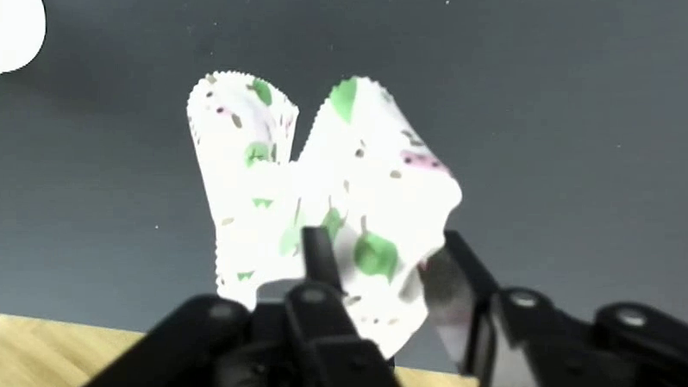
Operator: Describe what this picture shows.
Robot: Black gripper fingers reach over a crumpled white cloth with green and pink patterns on a dark grey surface, with light wood along the bottom and part of a white rounded object in the top left corner.
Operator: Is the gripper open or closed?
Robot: It looks open.
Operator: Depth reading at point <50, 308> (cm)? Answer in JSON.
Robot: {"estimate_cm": 56.6}
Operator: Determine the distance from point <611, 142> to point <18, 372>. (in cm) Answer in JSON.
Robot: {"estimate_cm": 176.9}
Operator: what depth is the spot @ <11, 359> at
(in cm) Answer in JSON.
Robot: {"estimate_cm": 169.5}
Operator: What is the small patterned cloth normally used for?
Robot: A small cloth like this is normally used for wiping or cleaning things.
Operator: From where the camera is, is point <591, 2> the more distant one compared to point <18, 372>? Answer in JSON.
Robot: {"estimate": false}
